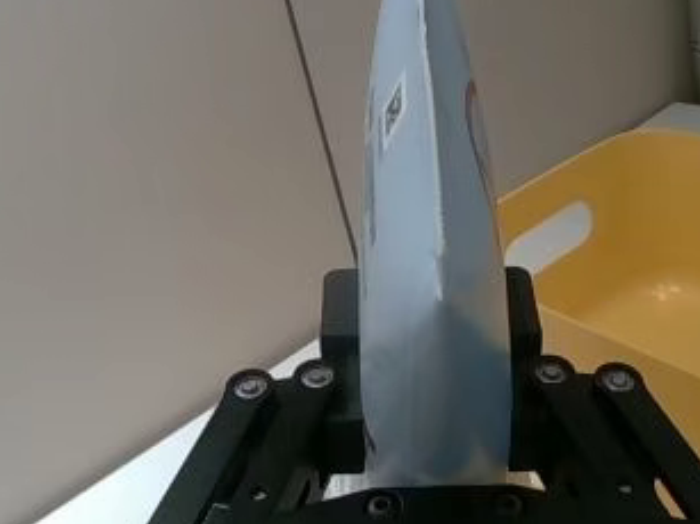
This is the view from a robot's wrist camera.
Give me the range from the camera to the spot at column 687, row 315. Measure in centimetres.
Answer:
60.1 centimetres.
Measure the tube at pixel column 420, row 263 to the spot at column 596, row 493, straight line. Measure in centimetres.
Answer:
4.8 centimetres.
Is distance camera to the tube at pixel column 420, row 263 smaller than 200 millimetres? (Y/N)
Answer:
Y.
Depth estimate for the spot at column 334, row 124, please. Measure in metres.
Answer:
0.649 metres.
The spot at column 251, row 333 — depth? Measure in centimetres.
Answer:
65.1 centimetres.
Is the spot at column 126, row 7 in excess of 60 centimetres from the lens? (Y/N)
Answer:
N.
